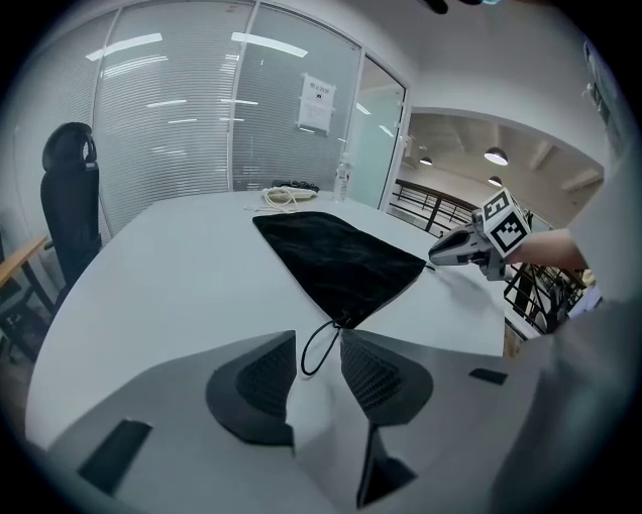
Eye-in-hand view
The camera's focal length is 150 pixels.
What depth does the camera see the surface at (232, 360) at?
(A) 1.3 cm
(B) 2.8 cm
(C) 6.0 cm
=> C
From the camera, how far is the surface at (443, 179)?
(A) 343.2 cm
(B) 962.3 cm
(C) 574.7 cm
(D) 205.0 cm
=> A
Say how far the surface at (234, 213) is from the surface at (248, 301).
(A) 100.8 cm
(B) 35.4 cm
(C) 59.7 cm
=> B
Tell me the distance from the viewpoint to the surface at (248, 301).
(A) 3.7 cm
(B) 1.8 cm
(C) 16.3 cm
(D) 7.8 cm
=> C
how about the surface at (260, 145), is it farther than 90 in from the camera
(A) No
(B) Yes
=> A
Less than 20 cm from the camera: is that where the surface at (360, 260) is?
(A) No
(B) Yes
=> A
